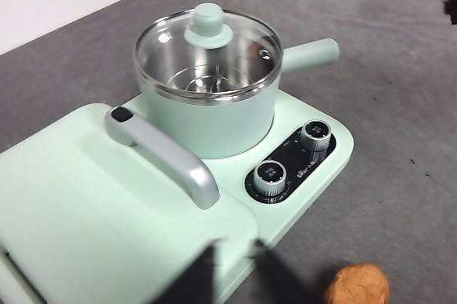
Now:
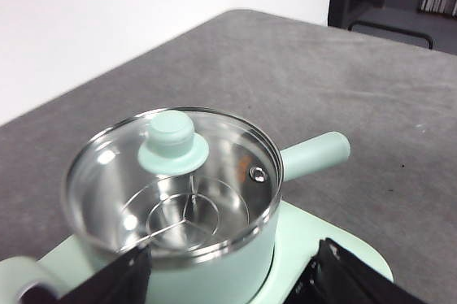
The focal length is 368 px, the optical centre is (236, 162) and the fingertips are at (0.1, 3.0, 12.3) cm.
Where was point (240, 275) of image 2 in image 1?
[246, 124]
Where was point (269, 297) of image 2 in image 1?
[265, 147]
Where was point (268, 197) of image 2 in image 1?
[270, 69]
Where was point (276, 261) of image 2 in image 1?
[272, 127]
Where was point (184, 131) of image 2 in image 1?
[217, 17]
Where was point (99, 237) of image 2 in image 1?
[160, 82]
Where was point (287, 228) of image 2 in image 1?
[284, 108]
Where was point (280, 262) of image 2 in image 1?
[275, 129]
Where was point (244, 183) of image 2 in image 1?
[253, 68]
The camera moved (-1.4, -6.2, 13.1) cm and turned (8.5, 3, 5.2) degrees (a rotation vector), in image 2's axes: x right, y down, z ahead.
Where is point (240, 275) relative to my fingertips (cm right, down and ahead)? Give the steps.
Match in image 1: (246, 124)
Lens distortion: small
With the camera's turn undone = (246, 124) rotated by (-8.5, -3, -5.2) degrees = (226, 179)
Disparity in y = 179 - 275 = -96 px
Pixels from centre = 179 - 162 = 17 px
Depth = (focal length × move down - pixels from centre × move ahead) / disparity = (368 × (-6.2) - 17 × 13.1) / (-96) = (-2281.6 - 222.7) / (-96) = -2504.3 / (-96) = 26.1 cm
Right of the camera = (x - centre x) × depth / focal length = (240 - 236) × 26.1 / 368 = 0.3 cm
Down from the camera = (y - centre y) × depth / focal length = (275 - 162) × 26.1 / 368 = 8.0 cm
Offset = (right, down, depth) - fingertips = (0.3, 8.0, 26.1) - (0.1, 3.0, 12.3) = (0.2, 5.0, 13.8) cm
Between the fingers? no
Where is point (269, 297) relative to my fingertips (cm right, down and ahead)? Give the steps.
Match in image 1: (265, 147)
Lens distortion: small
With the camera's turn undone = (265, 147) rotated by (-8.5, -3, -5.2) degrees = (247, 200)
Disparity in y = 200 - 297 = -97 px
Pixels from centre = 200 - 162 = 38 px
Depth = (focal length × move down - pixels from centre × move ahead) / disparity = (368 × (-6.2) - 38 × 13.1) / (-97) = (-2281.6 - 497.8) / (-97) = -2779.4 / (-97) = 28.7 cm
Right of the camera = (x - centre x) × depth / focal length = (269 - 236) × 28.7 / 368 = 2.6 cm
Down from the camera = (y - centre y) × depth / focal length = (297 - 162) × 28.7 / 368 = 10.5 cm
Offset = (right, down, depth) - fingertips = (2.6, 10.5, 28.7) - (0.1, 3.0, 12.3) = (2.5, 7.5, 16.4) cm
Between the fingers? no
